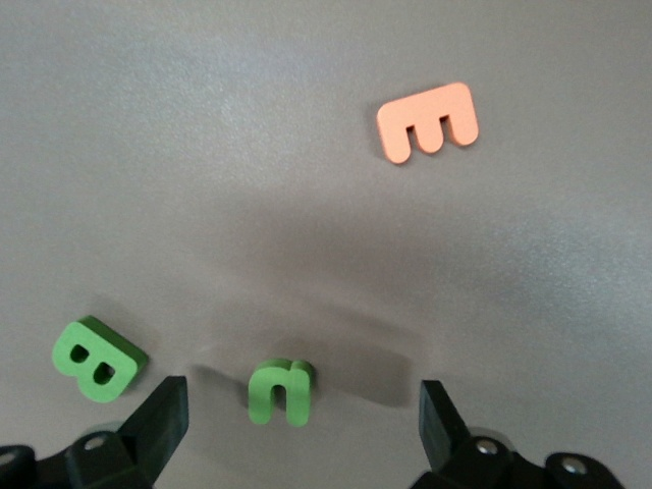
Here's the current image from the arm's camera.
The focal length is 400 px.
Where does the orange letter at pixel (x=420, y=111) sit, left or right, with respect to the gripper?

right

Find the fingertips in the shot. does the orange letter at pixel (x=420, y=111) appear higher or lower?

higher

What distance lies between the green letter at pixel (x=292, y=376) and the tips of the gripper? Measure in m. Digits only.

0.021

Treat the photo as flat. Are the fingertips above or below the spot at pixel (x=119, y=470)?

above

